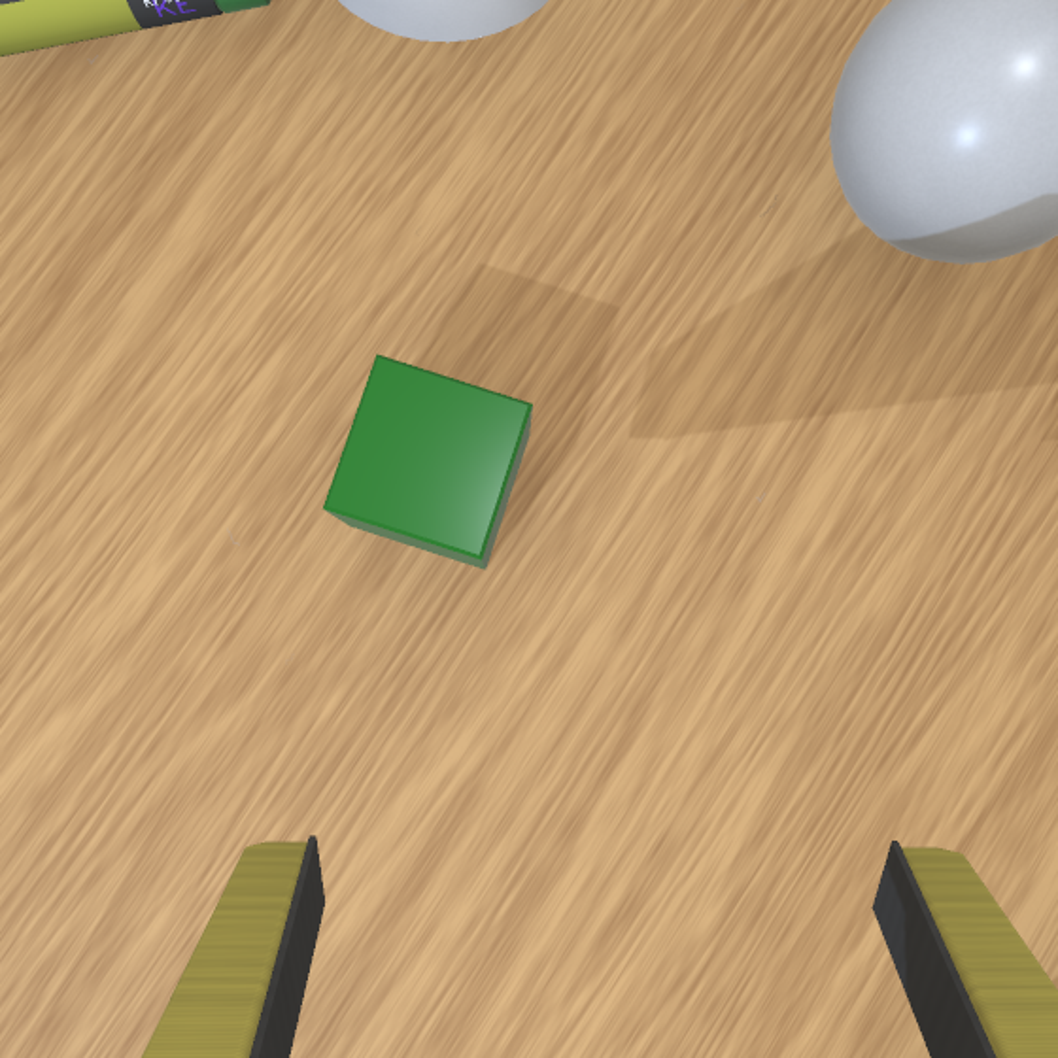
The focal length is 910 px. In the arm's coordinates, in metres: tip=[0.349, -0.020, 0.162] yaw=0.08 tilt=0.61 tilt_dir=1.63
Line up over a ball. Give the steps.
Ball: pixel (953, 127)
Spot straight below the gripper: (560, 764)
Offset right in the image ≈ 0.065 m
Offset up in the image ≈ 0.116 m
Image right, in the arm's axes = (cos(yaw), sin(yaw)) = (cos(0.08), sin(0.08)) = (0.997, 0.080)
Image up, in the arm's axes = (-sin(yaw), cos(yaw)) = (-0.080, 0.997)
Move = offset right × image right + offset up × image up = 0.065 × (0.997, 0.080) + 0.116 × (-0.080, 0.997) = (0.056, 0.121) m
Target = tip + move = (0.349, -0.020) + (0.056, 0.121) = (0.405, 0.101) m
Length of the move = √(0.056² + 0.121²) = 0.133 m
Lined up before the move (within 0.02 m)? 0.133 ≥ 0.02, so no
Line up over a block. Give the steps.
Block: pixel (429, 461)
Spot straight below the gripper: (560, 764)
Offset right in the image ≈ -0.026 m
Offset up in the image ≈ 0.059 m
Image right, in the arm's axes = (cos(yaw), sin(yaw)) = (cos(0.08), sin(0.08)) = (0.997, 0.080)
Image up, in the arm's axes = (-sin(yaw), cos(yaw)) = (-0.080, 0.997)
Move = offset right × image right + offset up × image up = -0.026 × (0.997, 0.080) + 0.059 × (-0.080, 0.997) = (-0.031, 0.057) m
Target = tip + move = (0.349, -0.020) + (-0.031, 0.057) = (0.318, 0.037) m
Length of the move = √((-0.031)² + 0.057²) = 0.065 m
Lined up before the move (within 0.02 m)? 0.065 ≥ 0.02, so no
